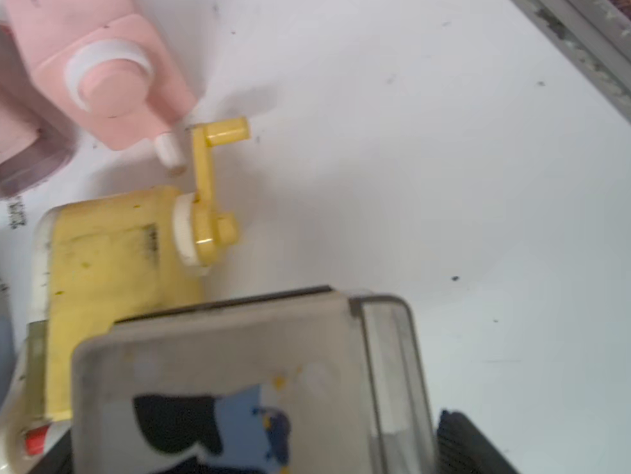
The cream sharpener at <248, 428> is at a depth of 70 millimeters.
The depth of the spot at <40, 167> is 214 millimeters.
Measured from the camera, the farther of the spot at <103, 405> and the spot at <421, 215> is the spot at <421, 215>.
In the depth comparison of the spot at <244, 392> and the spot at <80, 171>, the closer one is the spot at <244, 392>.
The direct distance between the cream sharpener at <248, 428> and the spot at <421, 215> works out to 161 millimeters.
